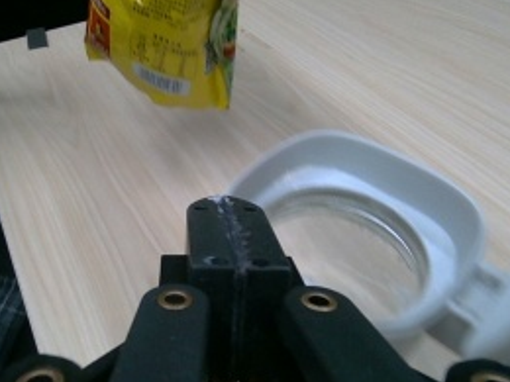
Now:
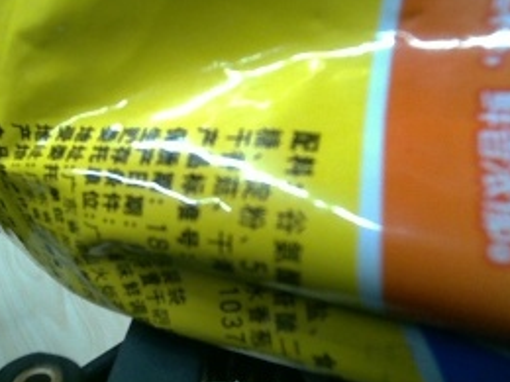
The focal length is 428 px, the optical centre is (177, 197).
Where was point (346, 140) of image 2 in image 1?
out of view
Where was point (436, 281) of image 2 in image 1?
out of view
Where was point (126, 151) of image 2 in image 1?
out of view
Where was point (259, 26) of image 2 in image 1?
out of view
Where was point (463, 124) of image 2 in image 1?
out of view
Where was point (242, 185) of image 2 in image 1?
out of view
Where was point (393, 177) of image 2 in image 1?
out of view
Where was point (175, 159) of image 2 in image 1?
out of view
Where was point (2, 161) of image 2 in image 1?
out of view
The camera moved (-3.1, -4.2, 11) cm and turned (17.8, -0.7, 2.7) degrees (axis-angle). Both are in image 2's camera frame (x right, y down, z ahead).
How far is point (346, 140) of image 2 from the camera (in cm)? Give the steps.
In image 1: out of view, so can't triangulate
Depth ≈ 4.9 cm
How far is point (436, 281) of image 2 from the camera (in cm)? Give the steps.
In image 1: out of view, so can't triangulate
Depth ≈ 4.5 cm
